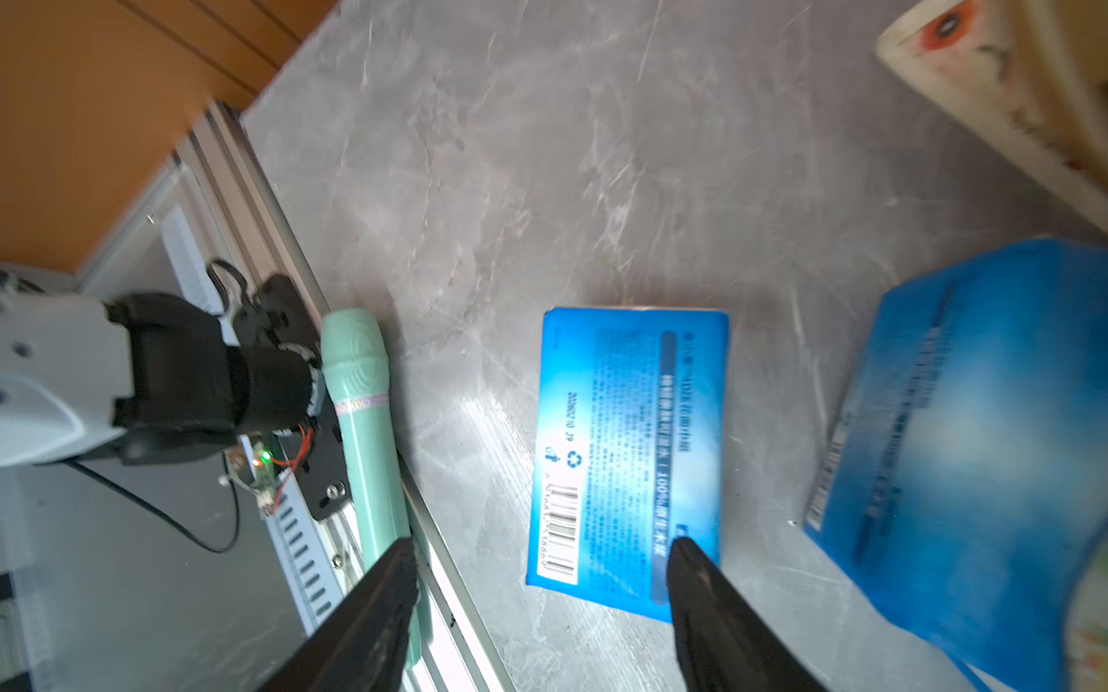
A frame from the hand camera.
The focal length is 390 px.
width of the blue tissue pack @ (629, 438) in centimetres? Return JSON. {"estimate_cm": 8.3}
I want to know how far the blue tissue pack @ (629, 438) is from the camera. Give it in centimetres. Return JSON. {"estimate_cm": 17.7}
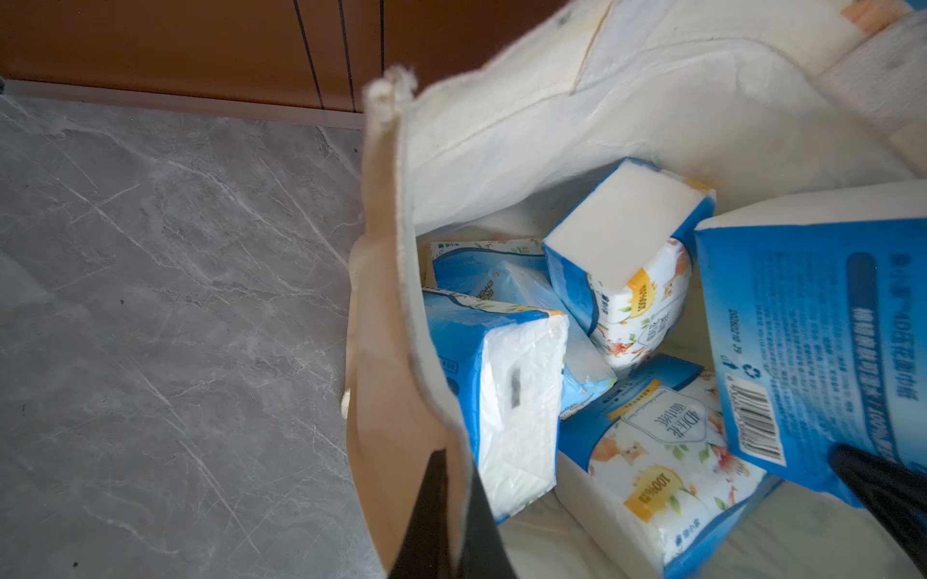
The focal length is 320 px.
I want to know how far the barcode is from the camera. Give it in centimetres. Return JSON. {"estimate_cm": 18.3}
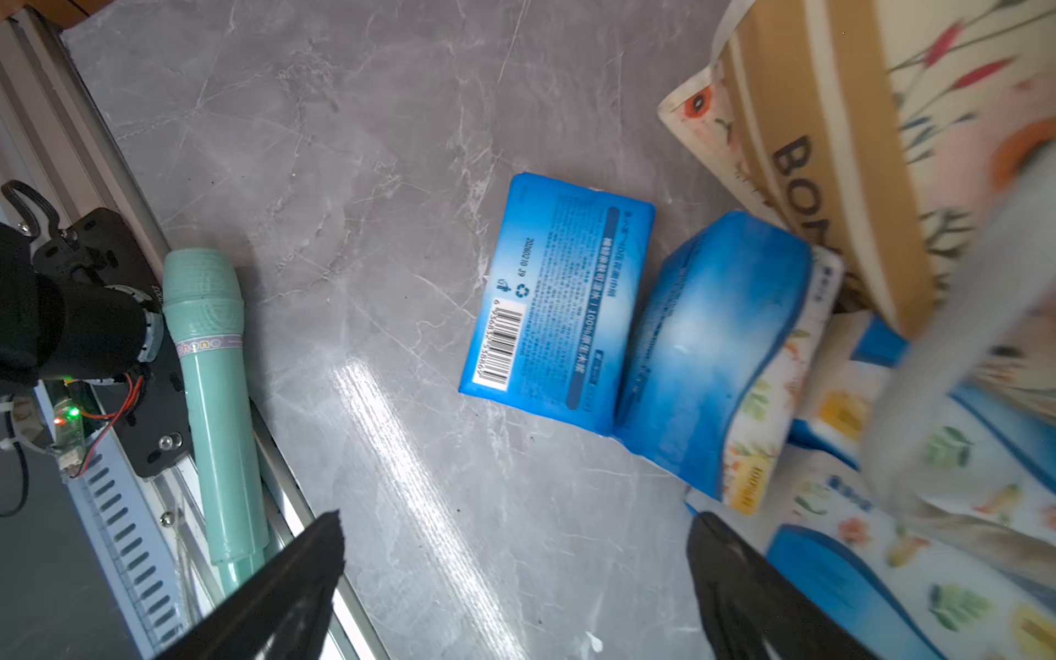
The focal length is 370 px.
I want to know how far the blue tissue pack @ (544, 363) is from the camera. Give it in centimetres. Return JSON. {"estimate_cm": 20.2}
